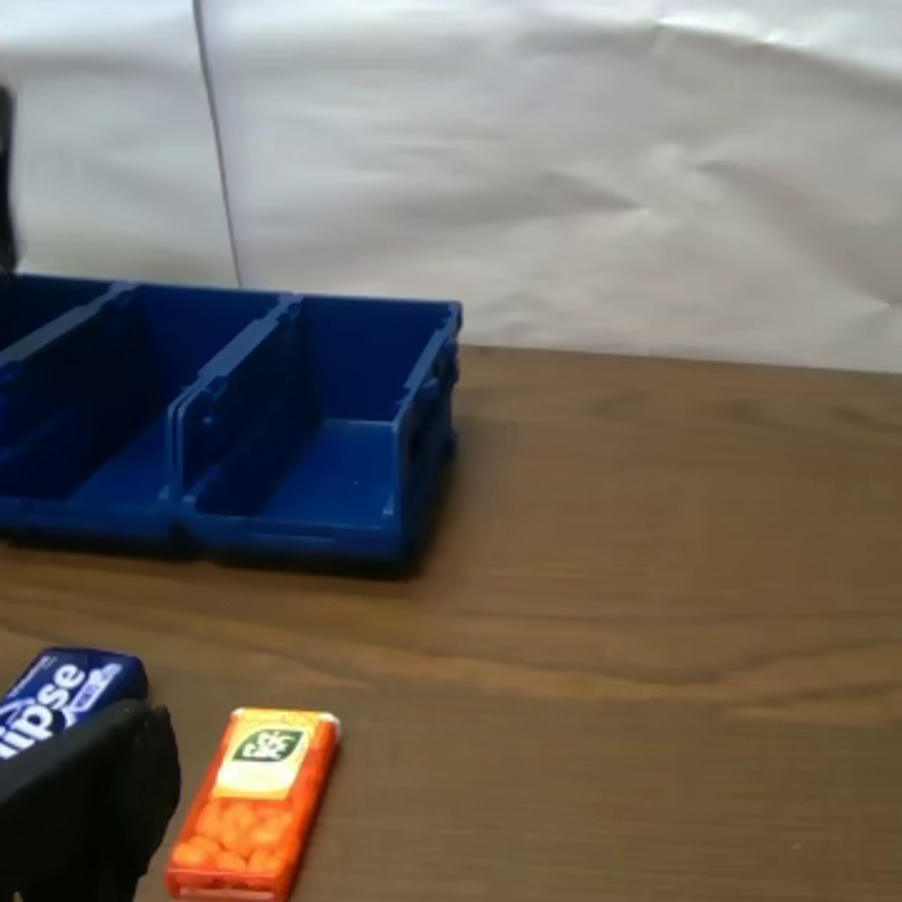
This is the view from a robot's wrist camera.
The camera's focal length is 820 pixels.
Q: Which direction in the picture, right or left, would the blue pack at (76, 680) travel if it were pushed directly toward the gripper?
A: Right
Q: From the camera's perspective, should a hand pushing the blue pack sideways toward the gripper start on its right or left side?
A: Left
